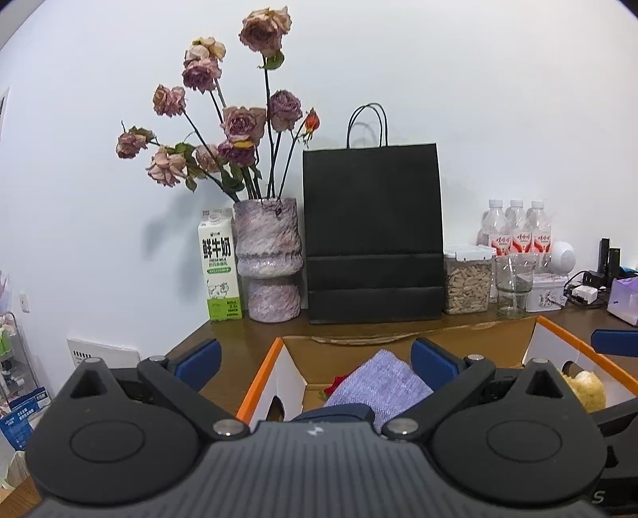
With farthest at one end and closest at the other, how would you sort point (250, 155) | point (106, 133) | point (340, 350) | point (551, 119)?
point (106, 133)
point (551, 119)
point (250, 155)
point (340, 350)

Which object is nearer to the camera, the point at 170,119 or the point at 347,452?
the point at 347,452

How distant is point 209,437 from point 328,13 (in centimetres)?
83.1

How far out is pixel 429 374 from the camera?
118 mm

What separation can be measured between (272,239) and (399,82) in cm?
45.7

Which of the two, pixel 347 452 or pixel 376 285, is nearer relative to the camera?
pixel 347 452

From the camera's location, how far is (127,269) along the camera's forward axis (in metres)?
0.748

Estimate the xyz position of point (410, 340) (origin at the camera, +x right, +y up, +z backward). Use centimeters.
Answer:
(10.8, -8.5, -32.5)

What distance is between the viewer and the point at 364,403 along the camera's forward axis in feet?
0.837

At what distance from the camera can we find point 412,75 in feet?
1.828

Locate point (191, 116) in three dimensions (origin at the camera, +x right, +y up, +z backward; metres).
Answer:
(-0.317, 0.379, -0.639)

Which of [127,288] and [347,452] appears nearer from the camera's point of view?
[347,452]

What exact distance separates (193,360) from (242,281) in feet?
1.726

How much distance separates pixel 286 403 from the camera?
0.873 feet

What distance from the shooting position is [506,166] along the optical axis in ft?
1.865

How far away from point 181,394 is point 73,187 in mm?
1069

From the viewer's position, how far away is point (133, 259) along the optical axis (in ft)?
2.425

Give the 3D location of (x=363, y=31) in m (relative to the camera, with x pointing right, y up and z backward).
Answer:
(0.110, 0.565, -0.546)

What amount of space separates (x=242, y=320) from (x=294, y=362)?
11.87 inches

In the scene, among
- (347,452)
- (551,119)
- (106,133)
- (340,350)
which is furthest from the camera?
(106,133)

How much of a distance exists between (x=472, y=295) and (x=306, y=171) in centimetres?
40.2

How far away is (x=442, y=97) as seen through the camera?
559 millimetres

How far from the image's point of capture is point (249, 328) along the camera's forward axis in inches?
22.24
